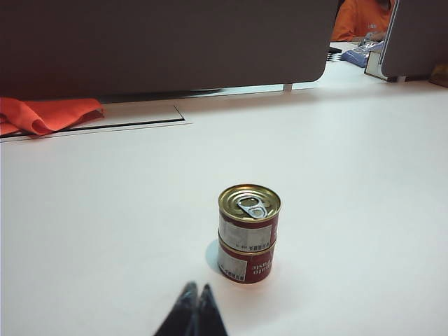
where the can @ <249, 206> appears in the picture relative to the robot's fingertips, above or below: above
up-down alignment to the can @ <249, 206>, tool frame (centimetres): down 7.8
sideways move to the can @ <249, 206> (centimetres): right 2.4
